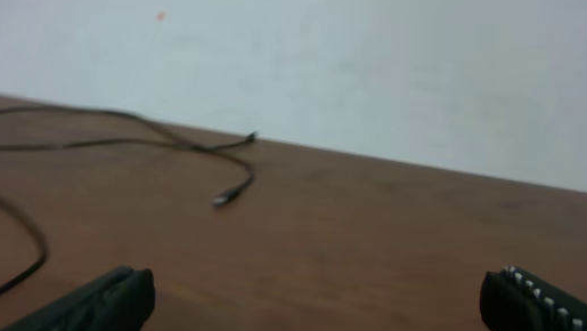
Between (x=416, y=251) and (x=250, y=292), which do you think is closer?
(x=250, y=292)

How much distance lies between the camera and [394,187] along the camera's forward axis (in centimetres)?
55.8

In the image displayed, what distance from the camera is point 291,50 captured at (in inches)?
22.32

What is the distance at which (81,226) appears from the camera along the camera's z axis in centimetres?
37.8

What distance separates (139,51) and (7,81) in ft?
0.708

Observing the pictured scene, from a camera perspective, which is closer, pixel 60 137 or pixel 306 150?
pixel 60 137

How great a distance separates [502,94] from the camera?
0.587m

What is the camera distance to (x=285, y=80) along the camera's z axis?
58.7 centimetres

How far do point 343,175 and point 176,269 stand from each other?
0.298 meters

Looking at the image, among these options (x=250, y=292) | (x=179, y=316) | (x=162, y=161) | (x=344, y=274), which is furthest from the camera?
(x=162, y=161)

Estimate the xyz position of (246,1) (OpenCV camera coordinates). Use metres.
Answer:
(-0.067, -0.239, 0.539)

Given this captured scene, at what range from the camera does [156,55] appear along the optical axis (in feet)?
1.889

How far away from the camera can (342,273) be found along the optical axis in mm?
380

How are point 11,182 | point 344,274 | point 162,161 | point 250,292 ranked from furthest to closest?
1. point 162,161
2. point 11,182
3. point 344,274
4. point 250,292

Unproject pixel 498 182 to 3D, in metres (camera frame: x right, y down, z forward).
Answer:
(0.374, 0.030, 0.648)

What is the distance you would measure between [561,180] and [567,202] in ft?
0.173

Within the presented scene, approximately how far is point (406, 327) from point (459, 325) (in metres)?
0.056

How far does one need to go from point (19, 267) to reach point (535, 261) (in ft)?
1.808

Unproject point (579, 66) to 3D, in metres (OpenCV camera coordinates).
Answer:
(0.470, -0.162, 0.565)

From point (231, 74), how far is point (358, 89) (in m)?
0.202

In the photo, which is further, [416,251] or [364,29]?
[364,29]

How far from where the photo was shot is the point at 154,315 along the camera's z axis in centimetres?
30.4

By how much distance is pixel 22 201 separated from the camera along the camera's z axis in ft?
1.308
